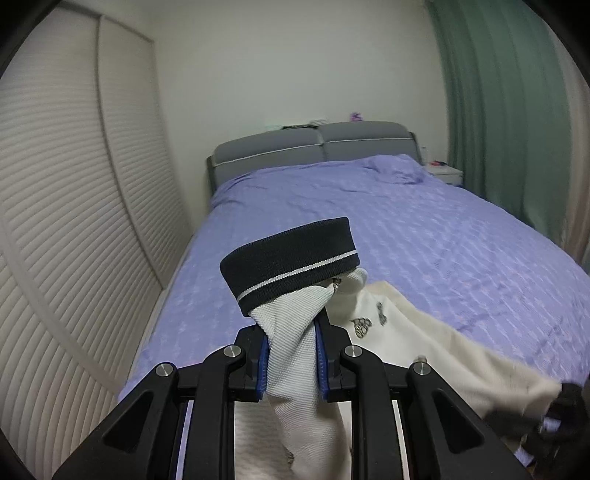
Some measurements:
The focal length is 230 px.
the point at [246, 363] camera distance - 8 centimetres
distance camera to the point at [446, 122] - 177 centimetres
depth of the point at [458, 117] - 153 centimetres
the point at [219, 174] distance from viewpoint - 168 centimetres
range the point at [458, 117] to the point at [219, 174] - 238 centimetres
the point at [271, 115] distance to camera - 174 centimetres
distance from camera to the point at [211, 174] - 171 centimetres
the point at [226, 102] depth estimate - 161 centimetres
